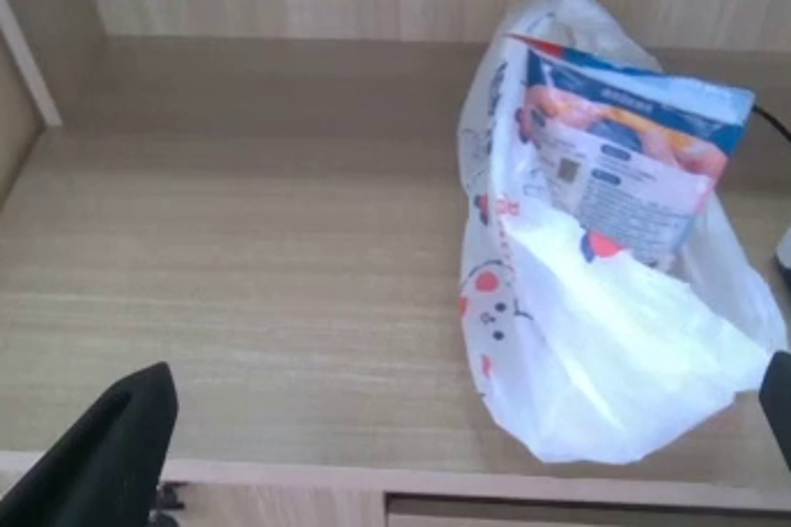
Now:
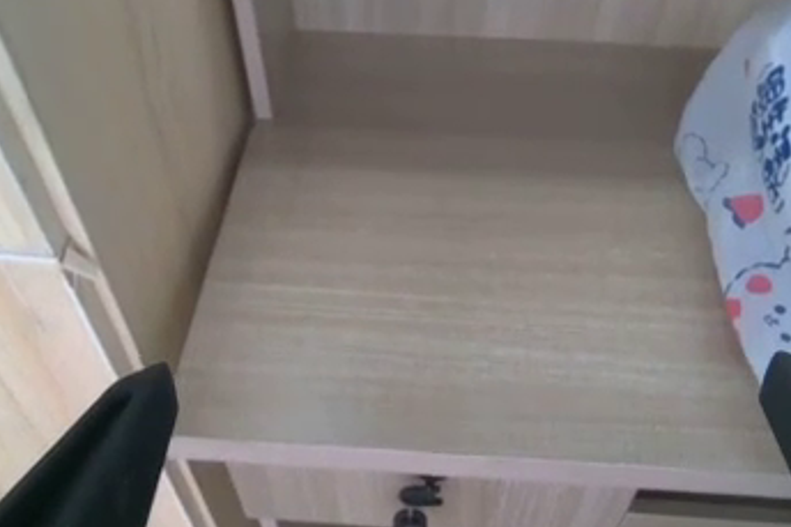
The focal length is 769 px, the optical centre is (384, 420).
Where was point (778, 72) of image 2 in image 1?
[502, 68]
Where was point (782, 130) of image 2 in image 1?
[492, 126]
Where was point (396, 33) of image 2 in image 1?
[206, 36]
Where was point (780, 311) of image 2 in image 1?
[500, 309]
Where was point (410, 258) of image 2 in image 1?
[169, 263]
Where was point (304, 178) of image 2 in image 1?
[81, 185]
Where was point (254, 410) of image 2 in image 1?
out of view
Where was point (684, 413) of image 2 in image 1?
[410, 413]
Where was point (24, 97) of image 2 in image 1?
out of view
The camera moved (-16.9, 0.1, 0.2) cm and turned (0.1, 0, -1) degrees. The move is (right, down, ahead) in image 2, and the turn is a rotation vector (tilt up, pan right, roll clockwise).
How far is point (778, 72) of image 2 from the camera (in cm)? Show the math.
Match in image 1: (502, 68)
Lens distortion: small
Without the rotation = (502, 68) rotated by (-0.1, 0, 1) degrees = (508, 72)
Disparity in x = 508 − 778 = -270 px
Pixels from centre = 508 − 384 = 124 px
Depth = (focal length × move right − pixels from centre × move ahead) ÷ disparity = (769 × (-16.9) − 124 × 0.2) ÷ (-270) = (-12996.1 − 24.8) ÷ (-270) = -13020.9 ÷ (-270) = 48.2 cm
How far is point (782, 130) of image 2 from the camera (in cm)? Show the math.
Match in image 1: (492, 126)
Lens distortion: small
Without the rotation = (492, 126) rotated by (-0.1, 0, 1) degrees = (497, 129)
Disparity in x = 497 − 782 = -285 px
Pixels from centre = 497 − 384 = 113 px
Depth = (focal length × move right − pixels from centre × move ahead) ÷ disparity = (769 × (-16.9) − 113 × 0.2) ÷ (-285) = (-12996.1 − 22.6) ÷ (-285) = -13018.7 ÷ (-285) = 45.7 cm
